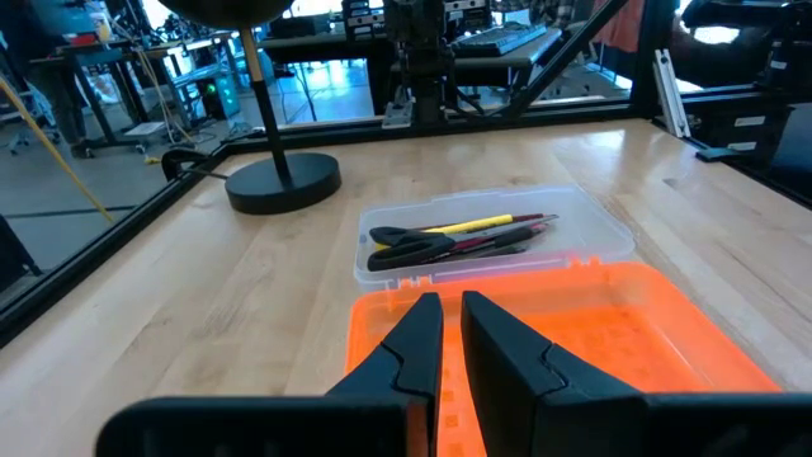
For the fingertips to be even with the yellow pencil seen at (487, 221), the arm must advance 28.5 cm.
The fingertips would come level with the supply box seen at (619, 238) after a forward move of 26.5 cm.
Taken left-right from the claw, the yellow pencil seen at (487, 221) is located 6.5 cm right.
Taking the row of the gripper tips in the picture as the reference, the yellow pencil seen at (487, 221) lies above it.
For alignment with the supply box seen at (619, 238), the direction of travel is right.
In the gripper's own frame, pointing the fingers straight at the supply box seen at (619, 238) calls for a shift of 18.7 cm right and 8.1 cm down.
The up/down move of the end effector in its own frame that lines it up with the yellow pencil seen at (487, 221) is 7.1 cm down.
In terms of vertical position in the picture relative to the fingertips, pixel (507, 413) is further down.
